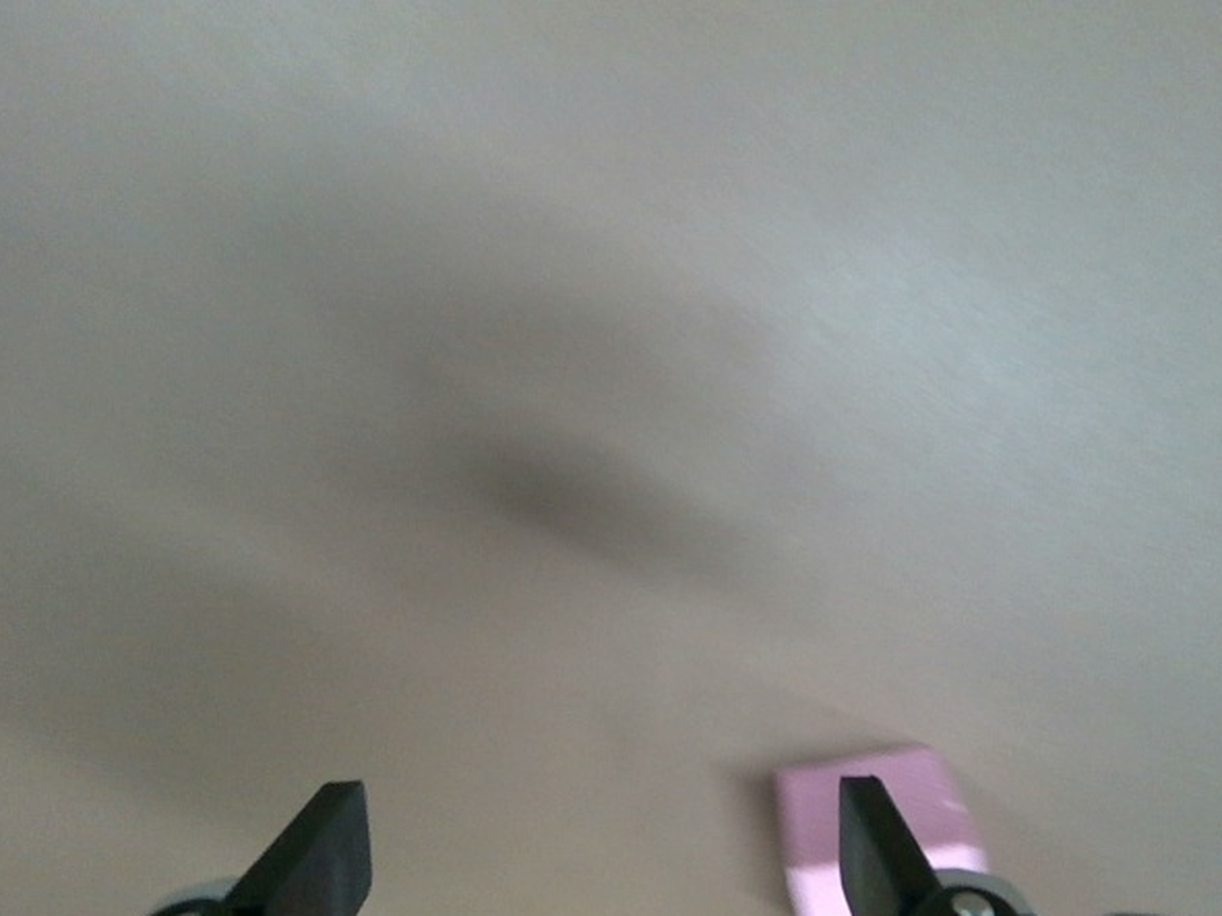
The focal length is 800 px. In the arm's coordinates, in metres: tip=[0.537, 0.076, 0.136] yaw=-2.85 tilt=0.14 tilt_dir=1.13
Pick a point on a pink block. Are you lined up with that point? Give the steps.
Pink block: at (917, 776)
Going straight down, the gripper lands at: (661, 576)
Gap right in the image ≈ 0.098 m
Gap up in the image ≈ -0.077 m
Image right, in the arm's axes = (cos(yaw), sin(yaw)) = (cos(-2.85), sin(-2.85)) = (-0.958, -0.287)
Image up, in the arm's axes = (-sin(yaw), cos(yaw)) = (0.287, -0.958)
Move = gap right × image right + gap up × image up = 0.098 × (-0.958, -0.287) + (-0.077) × (0.287, -0.958) = (-0.116, 0.046) m
Target = tip + move = (0.537, 0.076) + (-0.116, 0.046) = (0.421, 0.122) m
Length of the move = √((-0.116)² + 0.046²) = 0.125 m
Lined up (within 0.02 m)? 0.125 ≥ 0.02, so no
